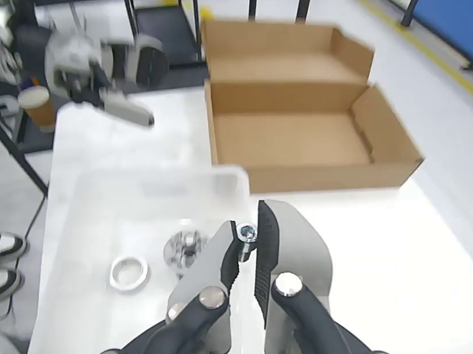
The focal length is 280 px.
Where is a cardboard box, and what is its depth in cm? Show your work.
Location: (295, 113)
Endpoints: (207, 107), (385, 99)
Size in pixels = √((385 - 207)² + (107 - 99)²) = 178 px
Physical size ≈ 33.1 cm
Distance from the camera = focal length × physical size / size in pixels = 280 × 33.1 / 178 = 52.1 cm
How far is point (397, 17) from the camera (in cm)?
214.3
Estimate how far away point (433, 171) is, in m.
1.24
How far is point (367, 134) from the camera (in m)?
0.52
